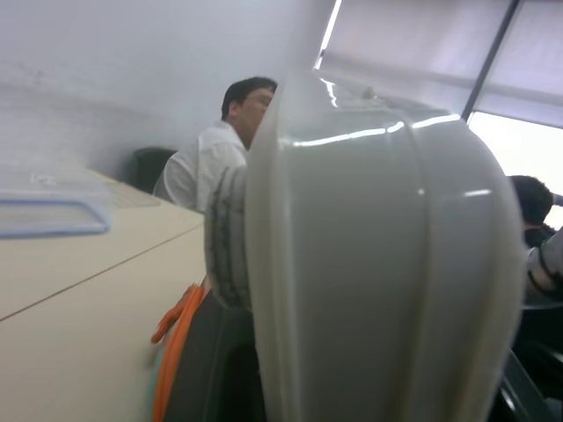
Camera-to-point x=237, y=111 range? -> 1050 mm.
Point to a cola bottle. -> There isn't a cola bottle in this view.
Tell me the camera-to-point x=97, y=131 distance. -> 912 mm.
